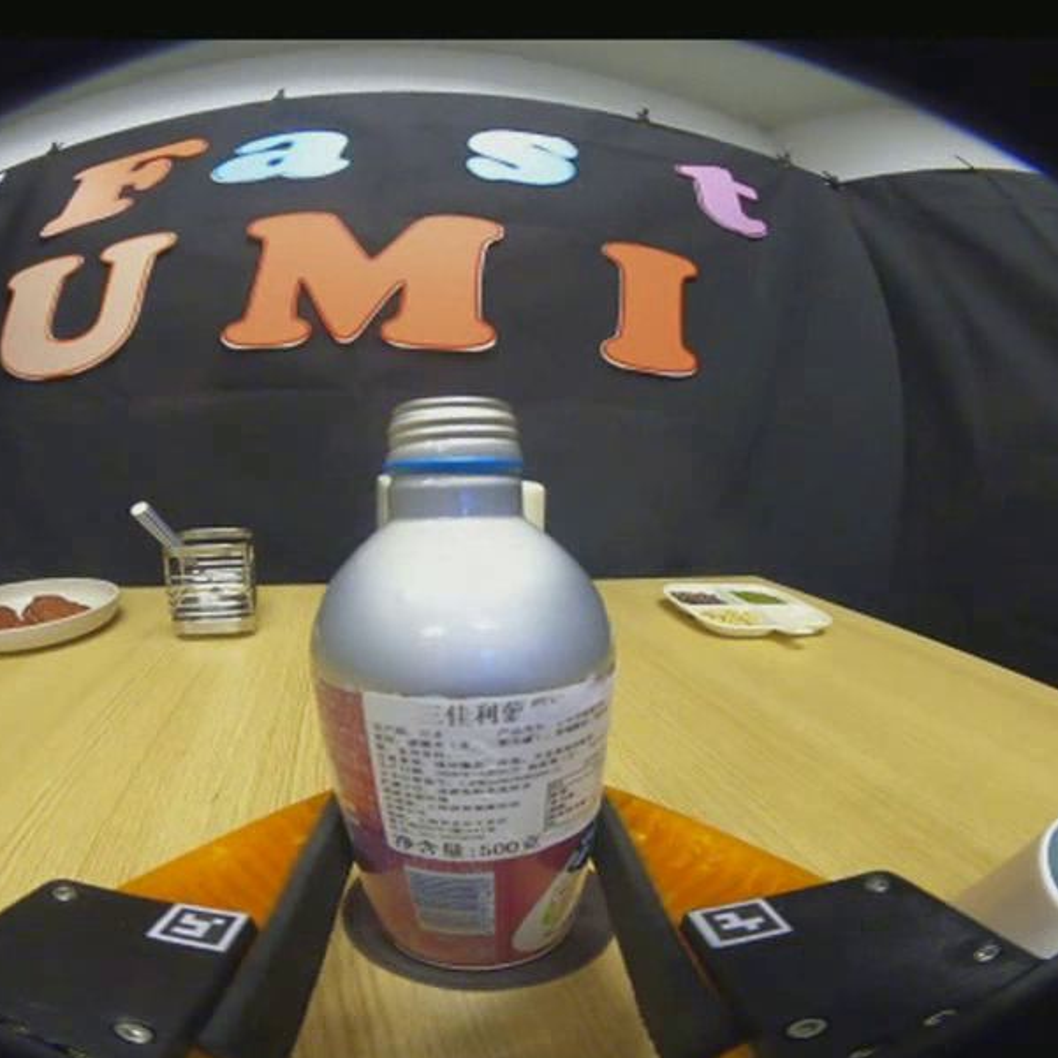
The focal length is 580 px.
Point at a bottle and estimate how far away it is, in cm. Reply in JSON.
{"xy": [465, 661], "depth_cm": 9.9}
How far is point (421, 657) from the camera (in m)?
0.100
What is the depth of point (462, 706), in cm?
10.0
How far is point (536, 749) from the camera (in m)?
0.104
